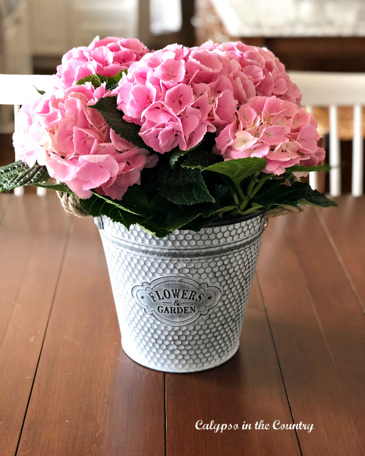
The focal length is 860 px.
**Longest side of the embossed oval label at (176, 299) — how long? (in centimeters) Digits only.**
10.2

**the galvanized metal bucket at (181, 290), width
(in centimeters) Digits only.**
22.5

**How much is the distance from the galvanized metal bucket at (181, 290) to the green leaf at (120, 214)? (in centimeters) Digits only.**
13.5

